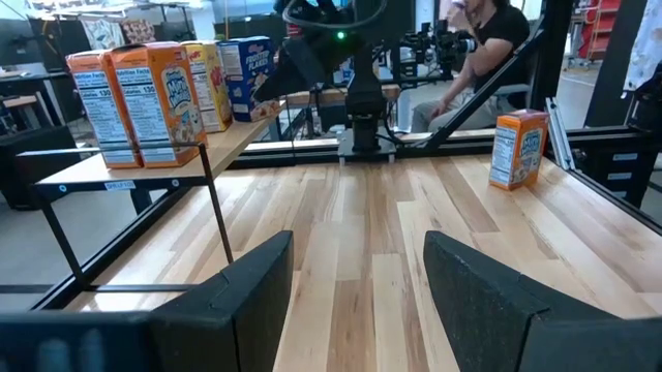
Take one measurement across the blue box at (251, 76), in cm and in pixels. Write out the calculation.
True size ≈ 12.1 cm
Edges: (244, 38), (259, 118)
Size in the image = √((259 - 244)² + (118 - 38)²) = 81 px
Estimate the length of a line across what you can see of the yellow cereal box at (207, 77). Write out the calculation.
True size ≈ 12.1 cm
Edges: (198, 41), (221, 130)
Size in the image = √((221 - 198)² + (130 - 41)²) = 92 px
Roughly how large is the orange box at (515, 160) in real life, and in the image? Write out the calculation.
True size ≈ 13.0 cm
Edges: (511, 189), (525, 109)
Size in the image = √((525 - 511)² + (189 - 109)²) = 81 px
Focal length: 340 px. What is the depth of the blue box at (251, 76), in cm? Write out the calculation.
Depth = focal length · true size / size in the image = 340 · 12.1 / 81 = 50.8 cm
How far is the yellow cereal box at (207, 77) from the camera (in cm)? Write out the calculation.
Depth = focal length · true size / size in the image = 340 · 12.1 / 92 = 44.7 cm
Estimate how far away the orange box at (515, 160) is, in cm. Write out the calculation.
Depth = focal length · true size / size in the image = 340 · 13.0 / 81 = 54.6 cm
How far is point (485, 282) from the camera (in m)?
0.071
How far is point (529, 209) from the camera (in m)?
0.503
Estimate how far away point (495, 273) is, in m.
0.075
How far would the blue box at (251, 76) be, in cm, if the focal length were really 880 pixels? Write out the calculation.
Depth = focal length · true size / size in the image = 880 · 12.1 / 81 = 131.5 cm
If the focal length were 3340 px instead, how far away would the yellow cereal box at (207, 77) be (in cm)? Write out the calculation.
Depth = focal length · true size / size in the image = 3340 · 12.1 / 92 = 439.3 cm
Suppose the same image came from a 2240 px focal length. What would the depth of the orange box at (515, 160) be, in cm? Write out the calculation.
Depth = focal length · true size / size in the image = 2240 · 13.0 / 81 = 359.5 cm
